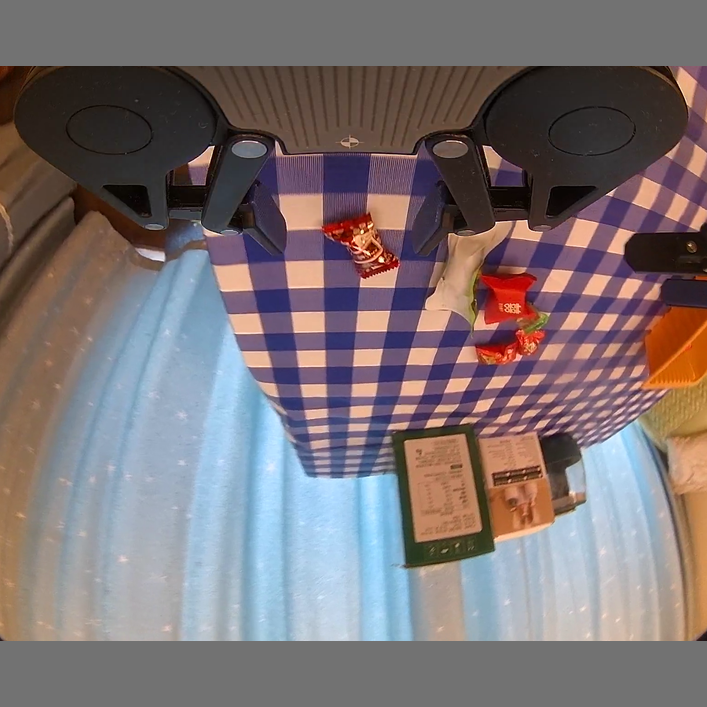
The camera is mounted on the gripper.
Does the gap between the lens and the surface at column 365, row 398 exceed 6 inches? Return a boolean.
True
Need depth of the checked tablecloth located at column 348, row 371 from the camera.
14.1 inches
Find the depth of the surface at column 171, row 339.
30.7 inches
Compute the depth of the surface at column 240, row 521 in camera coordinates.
25.1 inches
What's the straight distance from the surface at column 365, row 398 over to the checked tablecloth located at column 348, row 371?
2.3 inches
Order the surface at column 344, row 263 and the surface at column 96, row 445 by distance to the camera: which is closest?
The surface at column 344, row 263
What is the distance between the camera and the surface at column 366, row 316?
11.5 inches
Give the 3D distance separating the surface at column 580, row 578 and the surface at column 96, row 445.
53.5 inches
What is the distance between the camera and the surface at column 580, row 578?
27.7 inches
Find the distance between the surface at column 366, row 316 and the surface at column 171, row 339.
26.7 inches
